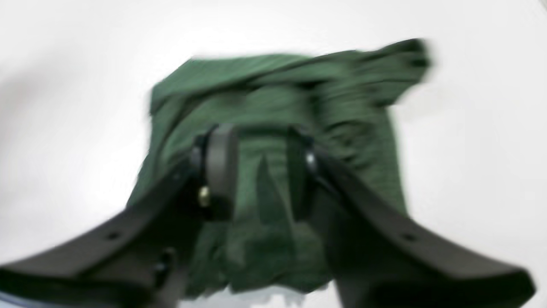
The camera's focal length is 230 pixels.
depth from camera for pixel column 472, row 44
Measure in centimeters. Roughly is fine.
approximately 24 cm

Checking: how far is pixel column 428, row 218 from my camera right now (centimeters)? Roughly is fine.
approximately 20 cm

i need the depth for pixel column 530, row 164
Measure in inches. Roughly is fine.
approximately 9 in

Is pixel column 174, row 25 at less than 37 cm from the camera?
yes

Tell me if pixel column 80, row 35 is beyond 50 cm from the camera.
no

